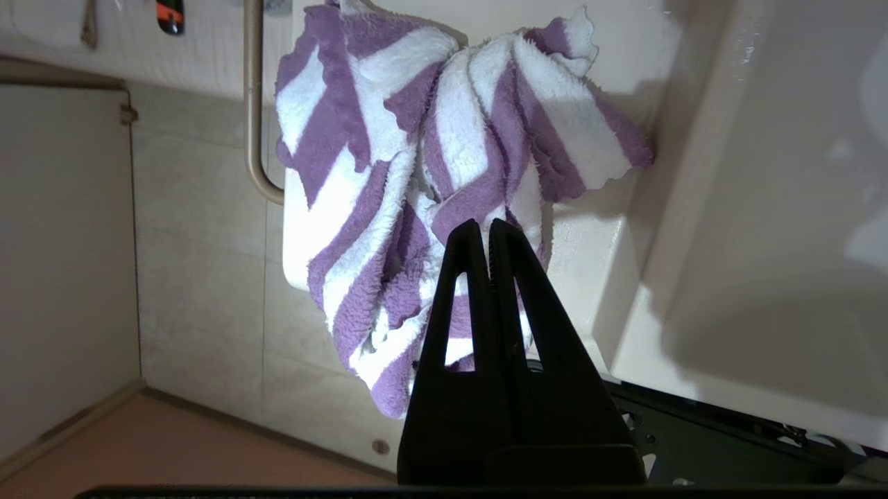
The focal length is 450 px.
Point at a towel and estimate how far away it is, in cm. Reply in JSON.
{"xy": [430, 160], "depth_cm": 23.0}
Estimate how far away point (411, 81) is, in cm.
22.0
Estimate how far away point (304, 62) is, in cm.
24.8
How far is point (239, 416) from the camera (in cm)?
159.2
